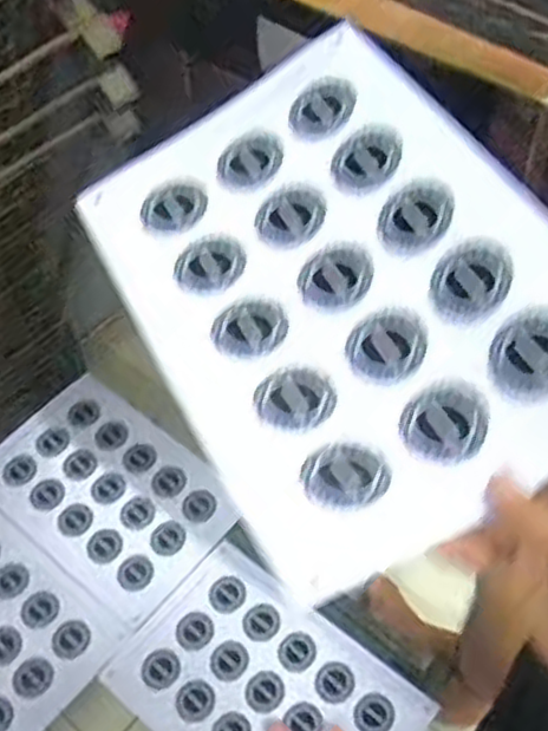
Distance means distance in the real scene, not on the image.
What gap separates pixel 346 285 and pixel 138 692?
66.1 cm

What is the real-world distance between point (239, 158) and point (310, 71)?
0.080 m

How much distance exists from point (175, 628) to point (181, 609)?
0.075 ft

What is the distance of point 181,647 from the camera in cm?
96.1

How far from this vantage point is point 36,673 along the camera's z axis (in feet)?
3.156

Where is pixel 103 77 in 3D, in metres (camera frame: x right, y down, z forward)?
(-0.115, -0.195, 0.575)

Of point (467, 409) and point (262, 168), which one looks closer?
point (467, 409)

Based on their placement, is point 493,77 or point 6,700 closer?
point 493,77

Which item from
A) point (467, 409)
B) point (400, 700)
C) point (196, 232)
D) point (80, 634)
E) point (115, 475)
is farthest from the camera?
point (115, 475)

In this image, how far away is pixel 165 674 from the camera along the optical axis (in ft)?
3.102

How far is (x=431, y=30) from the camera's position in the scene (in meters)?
0.552

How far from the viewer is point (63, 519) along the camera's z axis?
1.076 m

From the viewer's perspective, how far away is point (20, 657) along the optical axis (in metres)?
0.969

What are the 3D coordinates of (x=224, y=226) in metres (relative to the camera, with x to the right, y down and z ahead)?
(-0.029, -0.085, 0.510)

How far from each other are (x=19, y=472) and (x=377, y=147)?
0.799m

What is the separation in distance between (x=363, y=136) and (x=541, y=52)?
0.168 metres

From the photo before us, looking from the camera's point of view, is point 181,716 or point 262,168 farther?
point 181,716

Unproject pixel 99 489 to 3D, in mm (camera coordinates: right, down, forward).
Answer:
(-226, 163, 1094)

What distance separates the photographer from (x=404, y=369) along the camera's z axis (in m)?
0.427

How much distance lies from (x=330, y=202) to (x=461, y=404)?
0.156 meters

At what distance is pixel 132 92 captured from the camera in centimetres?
58.5

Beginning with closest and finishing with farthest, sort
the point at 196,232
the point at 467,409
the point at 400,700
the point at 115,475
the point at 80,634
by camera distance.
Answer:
the point at 467,409
the point at 196,232
the point at 400,700
the point at 80,634
the point at 115,475

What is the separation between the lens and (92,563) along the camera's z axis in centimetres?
103.4
